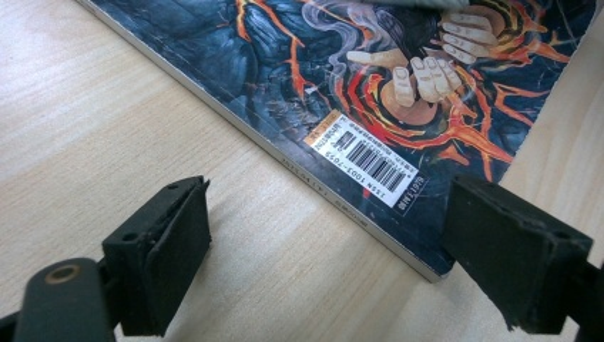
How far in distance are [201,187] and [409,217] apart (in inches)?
2.53

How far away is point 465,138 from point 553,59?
0.08 m

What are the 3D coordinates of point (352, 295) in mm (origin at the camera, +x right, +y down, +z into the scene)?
(16, 40, 98)

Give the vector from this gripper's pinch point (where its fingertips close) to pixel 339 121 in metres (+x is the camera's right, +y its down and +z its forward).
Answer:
(0.005, -0.027, 0.008)

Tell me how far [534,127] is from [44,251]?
0.19 meters

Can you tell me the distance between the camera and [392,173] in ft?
0.37

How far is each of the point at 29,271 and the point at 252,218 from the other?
0.223 ft

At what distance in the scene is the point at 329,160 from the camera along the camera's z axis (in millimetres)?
113

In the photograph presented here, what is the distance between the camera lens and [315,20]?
145 millimetres

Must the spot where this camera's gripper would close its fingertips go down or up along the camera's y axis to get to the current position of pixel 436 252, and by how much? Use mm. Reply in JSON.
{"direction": "down", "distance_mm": 19}

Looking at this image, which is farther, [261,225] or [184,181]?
[261,225]

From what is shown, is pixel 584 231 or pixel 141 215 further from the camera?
pixel 584 231

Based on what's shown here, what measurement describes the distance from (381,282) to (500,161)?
0.07m

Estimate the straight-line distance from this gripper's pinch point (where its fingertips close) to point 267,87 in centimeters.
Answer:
4.9

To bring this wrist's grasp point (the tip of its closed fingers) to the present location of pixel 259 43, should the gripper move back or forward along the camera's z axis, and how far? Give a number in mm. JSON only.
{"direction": "forward", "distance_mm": 22}

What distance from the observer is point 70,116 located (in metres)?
0.12

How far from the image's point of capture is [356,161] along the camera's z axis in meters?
0.11

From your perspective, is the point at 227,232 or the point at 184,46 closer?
the point at 227,232

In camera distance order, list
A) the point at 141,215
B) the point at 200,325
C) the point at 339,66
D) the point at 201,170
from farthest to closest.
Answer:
the point at 339,66 > the point at 201,170 > the point at 200,325 > the point at 141,215

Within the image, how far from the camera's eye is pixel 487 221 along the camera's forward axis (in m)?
0.07

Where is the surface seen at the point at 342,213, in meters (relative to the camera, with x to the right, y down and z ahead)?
(0.014, 0.015, 0.111)

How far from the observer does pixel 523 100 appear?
5.40 inches

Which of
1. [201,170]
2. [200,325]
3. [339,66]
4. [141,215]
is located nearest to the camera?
[141,215]

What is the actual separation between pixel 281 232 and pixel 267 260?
1.0cm

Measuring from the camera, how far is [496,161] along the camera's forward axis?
4.49 inches

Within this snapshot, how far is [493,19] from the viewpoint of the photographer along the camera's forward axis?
0.524 feet

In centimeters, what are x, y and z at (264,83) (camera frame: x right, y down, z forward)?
(-1.5, -3.6, 12.6)
